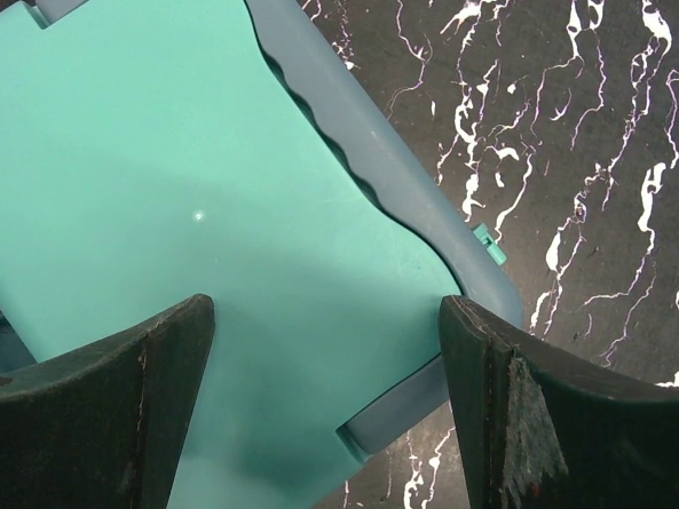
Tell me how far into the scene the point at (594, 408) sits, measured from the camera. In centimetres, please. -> 5.9 centimetres.
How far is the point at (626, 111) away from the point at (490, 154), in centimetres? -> 10.7 centimetres.
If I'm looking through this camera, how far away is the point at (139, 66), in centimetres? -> 15.9 centimetres.
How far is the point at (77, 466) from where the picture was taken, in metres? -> 0.072 metres.
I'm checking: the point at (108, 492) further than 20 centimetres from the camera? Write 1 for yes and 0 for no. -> 0
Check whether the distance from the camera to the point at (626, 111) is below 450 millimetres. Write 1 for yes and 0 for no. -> 1
